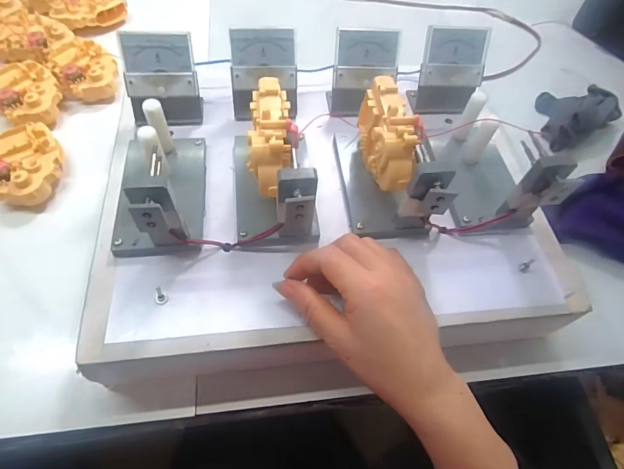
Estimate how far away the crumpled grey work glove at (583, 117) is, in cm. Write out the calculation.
Edge pixels: (540, 129), (621, 110)
Real size ≈ 11.3 cm
Size in the image = √((621 - 540)² + (129 - 110)²) = 83 px
Focal length ≈ 380 px
Distance from the camera = focal length · real size / size in the image = 380 · 11.3 / 83 = 51.7 cm
